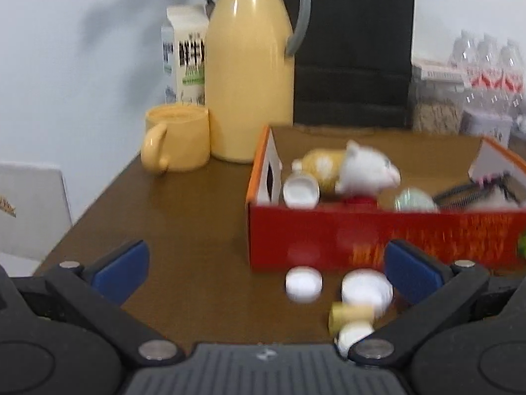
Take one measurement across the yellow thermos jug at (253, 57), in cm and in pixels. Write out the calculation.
Physical size ≈ 13.2 cm
Edge pixels: (205, 50), (294, 64)
Apparent size = √((294 − 205)² + (64 − 50)²) = 90 px
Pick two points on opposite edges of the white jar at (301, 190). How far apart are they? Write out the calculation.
Physical size ≈ 4.2 cm
Edge pixels: (282, 190), (319, 190)
Apparent size = 319 − 282 = 37 px
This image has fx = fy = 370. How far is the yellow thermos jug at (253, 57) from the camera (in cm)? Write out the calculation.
Depth = focal length × physical size / apparent size = 370 × 13.2 / 90 = 54.3 cm
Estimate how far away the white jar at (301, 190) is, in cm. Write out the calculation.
Depth = focal length × physical size / apparent size = 370 × 4.2 / 37 = 42.0 cm
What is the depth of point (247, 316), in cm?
26.4
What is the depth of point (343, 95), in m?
0.661
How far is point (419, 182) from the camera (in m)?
0.493
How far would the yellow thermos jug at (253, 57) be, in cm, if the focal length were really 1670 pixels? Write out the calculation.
Depth = focal length × physical size / apparent size = 1670 × 13.2 / 90 = 244.9 cm
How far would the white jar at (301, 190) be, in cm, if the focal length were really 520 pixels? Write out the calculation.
Depth = focal length × physical size / apparent size = 520 × 4.2 / 37 = 59.0 cm
